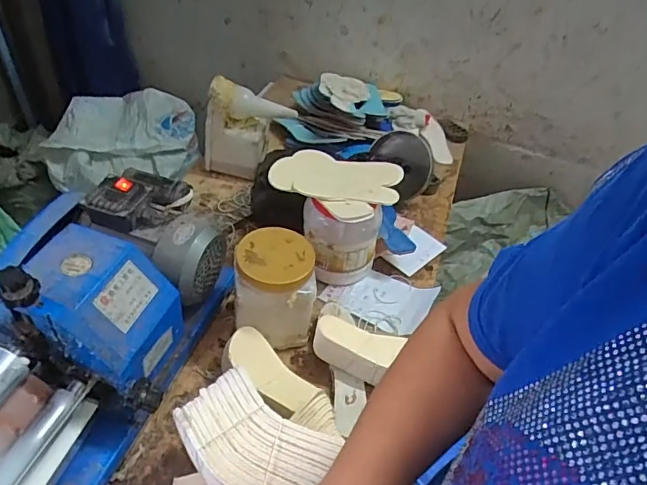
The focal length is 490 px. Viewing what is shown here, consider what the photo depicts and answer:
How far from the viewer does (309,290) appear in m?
0.74

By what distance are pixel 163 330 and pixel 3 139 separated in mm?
1202

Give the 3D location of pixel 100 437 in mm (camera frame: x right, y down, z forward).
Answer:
(-288, 252, 636)

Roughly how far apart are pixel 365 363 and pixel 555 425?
1.847ft

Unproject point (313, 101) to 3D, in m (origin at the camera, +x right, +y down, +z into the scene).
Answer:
(-0.025, -0.354, 1.239)

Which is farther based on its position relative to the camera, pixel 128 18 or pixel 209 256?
pixel 128 18

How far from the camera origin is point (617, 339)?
0.21 m

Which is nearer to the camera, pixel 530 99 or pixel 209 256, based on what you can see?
pixel 209 256

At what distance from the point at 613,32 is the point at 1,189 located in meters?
1.72

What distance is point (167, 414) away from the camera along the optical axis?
72.9 cm

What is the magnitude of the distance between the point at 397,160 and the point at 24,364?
2.690 feet

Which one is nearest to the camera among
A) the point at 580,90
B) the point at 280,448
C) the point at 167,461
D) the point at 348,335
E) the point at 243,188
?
the point at 280,448

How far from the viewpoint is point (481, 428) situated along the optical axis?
25.4cm

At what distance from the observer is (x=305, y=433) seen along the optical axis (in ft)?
1.84

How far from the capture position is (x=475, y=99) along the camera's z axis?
1.34m

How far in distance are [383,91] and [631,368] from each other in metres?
1.22

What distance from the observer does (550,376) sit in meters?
0.23

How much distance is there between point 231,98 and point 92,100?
744 mm

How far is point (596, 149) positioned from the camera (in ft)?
4.66

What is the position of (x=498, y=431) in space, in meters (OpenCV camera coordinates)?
(0.083, 0.090, 0.234)

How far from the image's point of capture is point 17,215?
61.47 inches

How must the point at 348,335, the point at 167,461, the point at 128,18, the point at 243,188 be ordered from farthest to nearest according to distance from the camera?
the point at 128,18 > the point at 243,188 > the point at 348,335 > the point at 167,461

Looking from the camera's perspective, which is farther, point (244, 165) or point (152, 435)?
point (244, 165)
